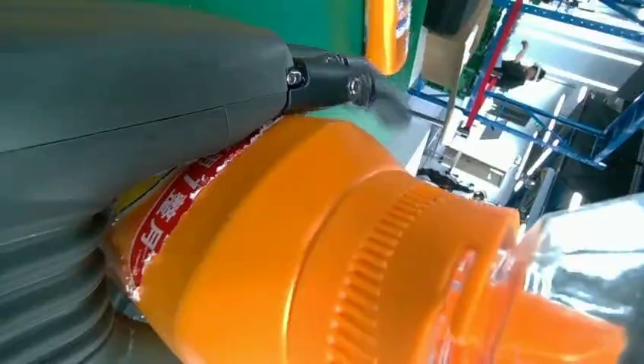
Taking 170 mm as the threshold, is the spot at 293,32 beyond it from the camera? Yes.
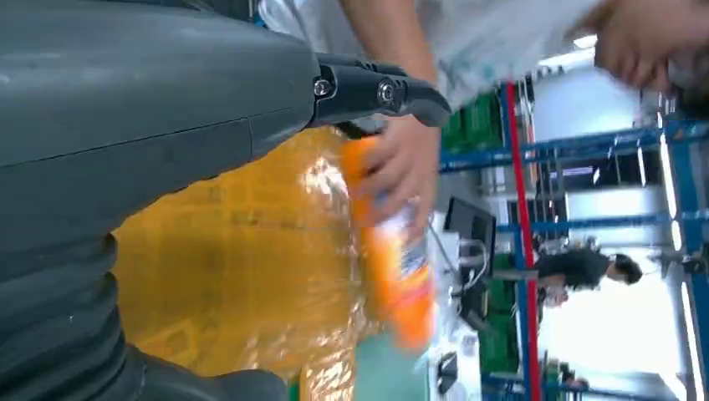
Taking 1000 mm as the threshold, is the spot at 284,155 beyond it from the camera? No.
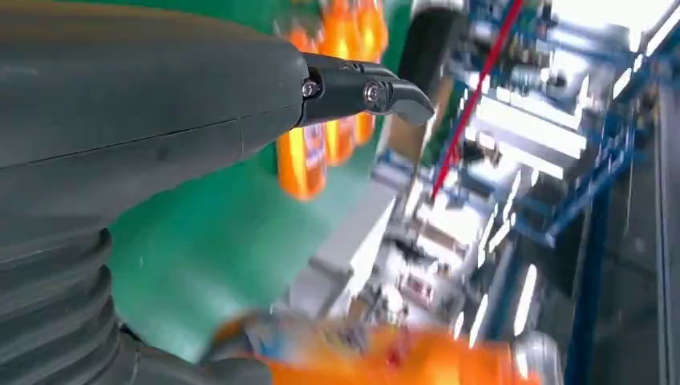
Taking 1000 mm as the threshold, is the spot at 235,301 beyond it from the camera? No.
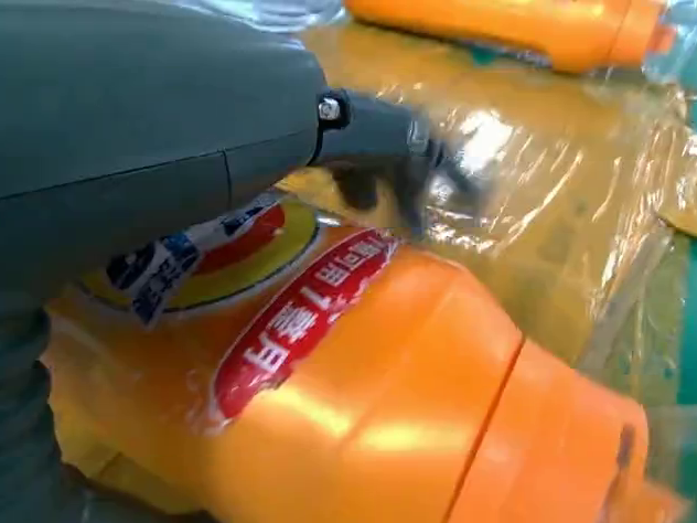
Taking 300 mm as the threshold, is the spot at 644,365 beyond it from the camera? No.
